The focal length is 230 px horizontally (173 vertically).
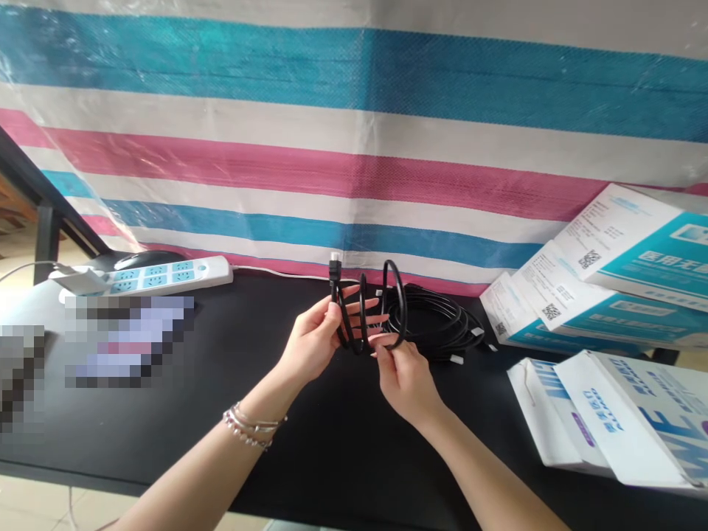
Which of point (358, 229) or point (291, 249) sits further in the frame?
point (291, 249)

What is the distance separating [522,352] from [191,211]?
2.126 ft

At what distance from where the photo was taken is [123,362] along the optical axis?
32.8cm

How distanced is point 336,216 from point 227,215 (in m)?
0.19

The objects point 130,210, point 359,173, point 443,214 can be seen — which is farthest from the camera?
point 130,210

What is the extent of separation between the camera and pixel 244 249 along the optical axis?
0.48 metres

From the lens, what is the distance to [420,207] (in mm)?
362

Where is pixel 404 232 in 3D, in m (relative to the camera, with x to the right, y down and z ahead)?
(0.088, -0.076, 0.401)

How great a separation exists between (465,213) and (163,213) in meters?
0.52

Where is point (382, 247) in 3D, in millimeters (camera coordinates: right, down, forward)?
(53, -44, 427)

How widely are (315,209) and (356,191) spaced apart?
0.07 m

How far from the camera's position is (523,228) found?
0.36 m

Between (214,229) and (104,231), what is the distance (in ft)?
1.44

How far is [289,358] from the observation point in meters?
0.21

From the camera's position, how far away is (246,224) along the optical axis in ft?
1.35

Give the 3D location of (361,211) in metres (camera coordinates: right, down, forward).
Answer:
(0.012, -0.115, 0.369)

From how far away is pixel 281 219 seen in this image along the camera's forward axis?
398 mm

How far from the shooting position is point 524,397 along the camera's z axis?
30.7 cm

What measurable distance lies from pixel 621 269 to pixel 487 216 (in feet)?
0.58

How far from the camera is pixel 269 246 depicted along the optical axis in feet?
1.55

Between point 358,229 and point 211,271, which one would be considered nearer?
point 358,229

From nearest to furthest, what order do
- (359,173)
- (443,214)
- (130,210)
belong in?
(359,173), (443,214), (130,210)

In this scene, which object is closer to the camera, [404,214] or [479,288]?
[404,214]
